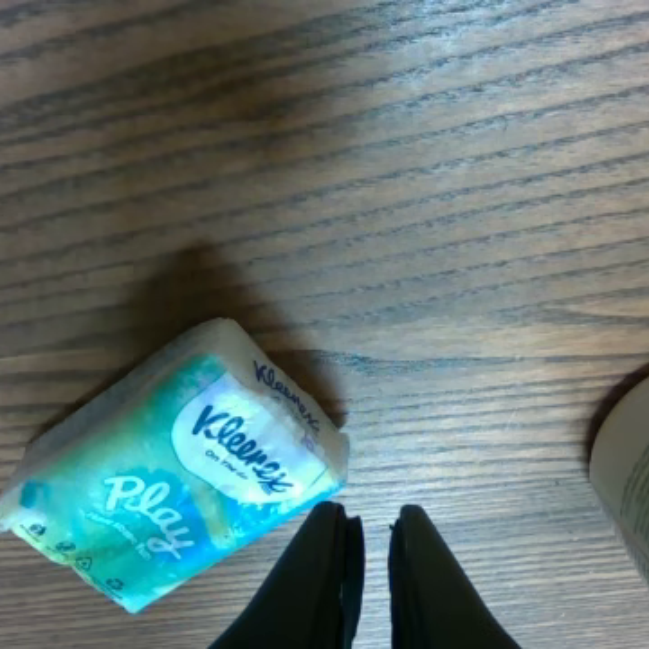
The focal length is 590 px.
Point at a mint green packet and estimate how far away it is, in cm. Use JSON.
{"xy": [202, 451], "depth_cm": 13.4}
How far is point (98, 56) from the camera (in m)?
0.12
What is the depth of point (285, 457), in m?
0.14
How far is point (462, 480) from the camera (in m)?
0.18
